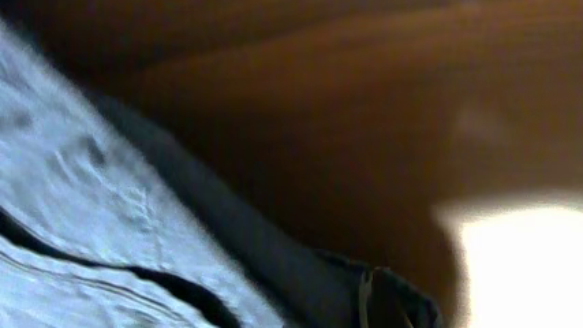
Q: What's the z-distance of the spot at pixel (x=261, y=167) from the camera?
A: Along the camera's viewing axis, the spot at pixel (x=261, y=167) is 12 cm out.
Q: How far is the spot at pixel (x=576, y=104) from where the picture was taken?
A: Relative to the camera, the spot at pixel (x=576, y=104) sits at a depth of 7 cm.
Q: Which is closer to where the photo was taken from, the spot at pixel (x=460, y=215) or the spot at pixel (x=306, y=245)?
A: Looking at the spot at pixel (x=460, y=215) and the spot at pixel (x=306, y=245), what sits nearer the lens is the spot at pixel (x=460, y=215).
